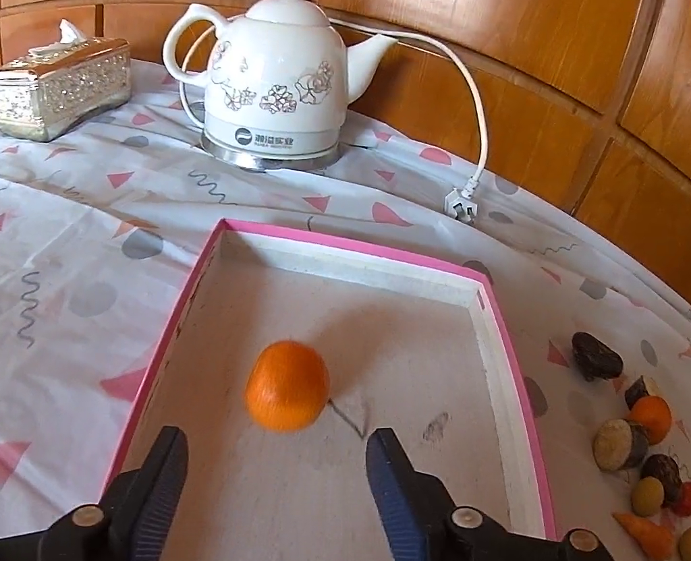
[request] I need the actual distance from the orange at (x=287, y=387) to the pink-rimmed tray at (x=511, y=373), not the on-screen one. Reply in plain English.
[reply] It's about 13.4 centimeters.
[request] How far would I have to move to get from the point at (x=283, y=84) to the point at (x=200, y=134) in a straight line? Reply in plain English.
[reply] Best guess: 14.0 centimeters.
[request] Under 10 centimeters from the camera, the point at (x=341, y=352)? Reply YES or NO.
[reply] NO.
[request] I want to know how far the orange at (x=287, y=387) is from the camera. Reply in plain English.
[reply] The orange at (x=287, y=387) sits about 16.2 centimeters away.
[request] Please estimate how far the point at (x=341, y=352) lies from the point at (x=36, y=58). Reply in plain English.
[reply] The distance is about 48.2 centimeters.
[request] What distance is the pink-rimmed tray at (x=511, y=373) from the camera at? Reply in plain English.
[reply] It's 22.2 centimeters away.
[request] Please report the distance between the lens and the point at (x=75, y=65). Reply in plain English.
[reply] About 36.9 centimeters from the camera.
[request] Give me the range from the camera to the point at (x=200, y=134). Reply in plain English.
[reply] I'd say 43.3 centimeters.
